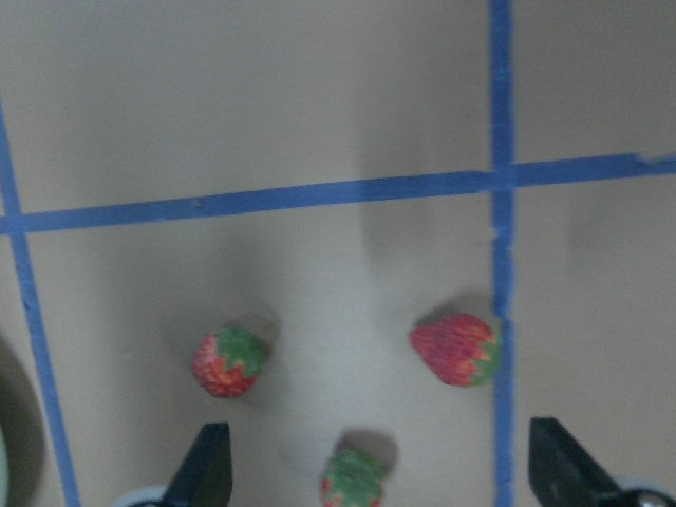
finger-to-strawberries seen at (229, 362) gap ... 0.086 meters
